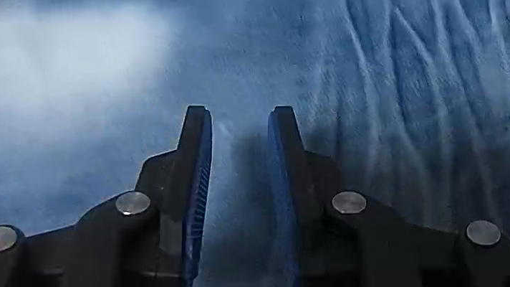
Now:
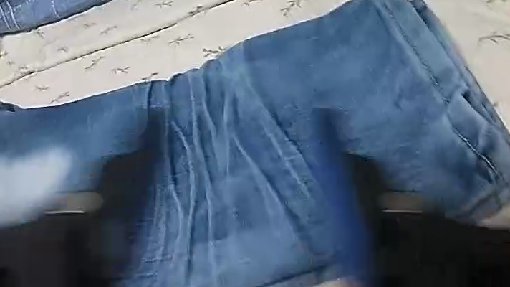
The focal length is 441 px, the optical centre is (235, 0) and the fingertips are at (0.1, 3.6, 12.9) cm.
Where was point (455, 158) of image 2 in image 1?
out of view
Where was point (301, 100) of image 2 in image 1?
out of view
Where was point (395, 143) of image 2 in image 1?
out of view
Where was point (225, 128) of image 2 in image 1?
[500, 42]
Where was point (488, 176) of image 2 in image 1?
out of view
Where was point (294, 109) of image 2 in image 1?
out of view
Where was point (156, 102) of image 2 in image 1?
out of view
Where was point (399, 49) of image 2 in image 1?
out of view
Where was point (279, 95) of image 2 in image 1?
out of view
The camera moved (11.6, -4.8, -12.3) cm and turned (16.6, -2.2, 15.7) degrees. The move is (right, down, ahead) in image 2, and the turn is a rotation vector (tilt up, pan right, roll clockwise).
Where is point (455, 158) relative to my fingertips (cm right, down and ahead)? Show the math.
Same point in image 1: out of view, so can't triangulate
Estimated depth ≈ 17.5 cm
Right of the camera ≈ 10.1 cm
Down from the camera ≈ 7.2 cm
Offset = (right, down, depth) − fingertips = (10.1, 7.2, 17.5) − (0.1, 3.6, 12.9) = (10.0, 3.6, 4.6) cm
Between the fingers? no
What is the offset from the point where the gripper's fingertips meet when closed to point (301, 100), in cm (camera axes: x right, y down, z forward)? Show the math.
Same point in image 1: out of view, so can't triangulate
Estimated depth ≈ 25.1 cm
Right of the camera ≈ 3.9 cm
Down from the camera ≈ 5.8 cm
Offset = (right, down, depth) − fingertips = (3.9, 5.8, 25.1) − (0.1, 3.6, 12.9) = (3.8, 2.2, 12.2) cm
Between the fingers? no
